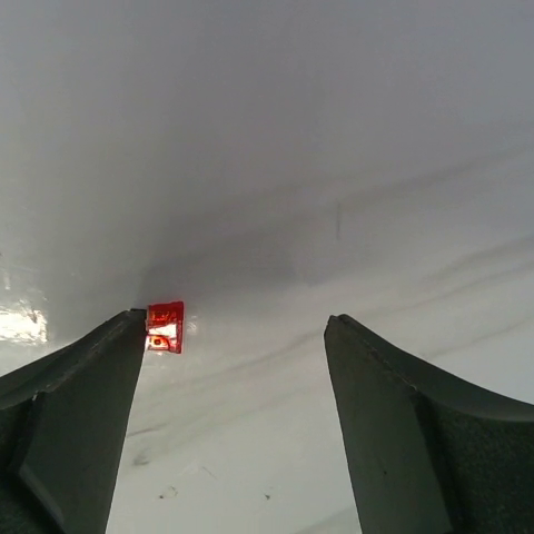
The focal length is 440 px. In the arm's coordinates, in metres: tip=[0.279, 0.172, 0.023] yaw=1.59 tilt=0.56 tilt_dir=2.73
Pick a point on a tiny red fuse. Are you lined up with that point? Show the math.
Tiny red fuse: at (165, 317)
Going straight down, the gripper lands at: (220, 309)
Error right in the image ≈ -0.020 m
Error up in the image ≈ 0.000 m
Image right, in the arm's axes = (cos(yaw), sin(yaw)) = (cos(1.59), sin(1.59)) = (-0.019, 1.000)
Image up, in the arm's axes = (-sin(yaw), cos(yaw)) = (-1.000, -0.019)
Move = error right · image right + error up · image up = -0.020 · (-0.019, 1.000) + 0.000 · (-1.000, -0.019) = (0.000, -0.020) m
Target = tip + move = (0.279, 0.172) + (0.000, -0.020) = (0.279, 0.152) m
Distance to move = √(0.000² + (-0.020)²) = 0.02000 m
Lined up (within 0.02 m)? 0.02000 ≥ 0.02, so no
